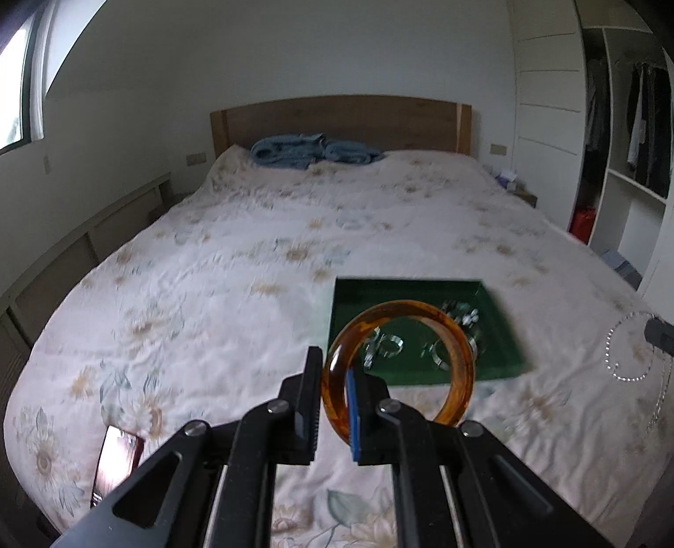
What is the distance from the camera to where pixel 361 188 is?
1168mm

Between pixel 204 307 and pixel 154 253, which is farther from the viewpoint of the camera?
pixel 154 253

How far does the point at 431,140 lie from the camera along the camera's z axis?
166.9 centimetres

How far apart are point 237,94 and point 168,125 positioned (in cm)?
60.3

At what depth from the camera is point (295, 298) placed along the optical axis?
51.5 cm

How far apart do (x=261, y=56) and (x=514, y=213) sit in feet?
6.00

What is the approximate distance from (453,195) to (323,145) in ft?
2.59

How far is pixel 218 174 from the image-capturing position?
136.1 cm

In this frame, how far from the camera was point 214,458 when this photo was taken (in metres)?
0.06

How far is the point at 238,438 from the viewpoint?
60 mm

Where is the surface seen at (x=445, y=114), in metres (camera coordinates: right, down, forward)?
(0.774, -1.145, 1.578)

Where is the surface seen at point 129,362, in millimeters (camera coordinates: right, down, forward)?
(-375, 156, 361)

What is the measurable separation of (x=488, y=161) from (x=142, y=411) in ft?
8.00

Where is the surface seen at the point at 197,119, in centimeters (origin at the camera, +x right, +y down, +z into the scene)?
(-102.3, -114.8, 155.6)

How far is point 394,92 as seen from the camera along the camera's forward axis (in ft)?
5.06

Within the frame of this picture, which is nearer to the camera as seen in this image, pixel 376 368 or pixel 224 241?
pixel 376 368

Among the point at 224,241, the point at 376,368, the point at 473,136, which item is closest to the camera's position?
the point at 376,368

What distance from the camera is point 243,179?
135.7 centimetres

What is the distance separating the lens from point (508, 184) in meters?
1.58

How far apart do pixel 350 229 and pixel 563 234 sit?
857 mm

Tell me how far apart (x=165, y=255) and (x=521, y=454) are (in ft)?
3.09

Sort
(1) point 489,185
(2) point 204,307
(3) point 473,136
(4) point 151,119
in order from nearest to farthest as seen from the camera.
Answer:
(2) point 204,307 < (1) point 489,185 < (4) point 151,119 < (3) point 473,136

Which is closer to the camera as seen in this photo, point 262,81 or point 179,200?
point 262,81
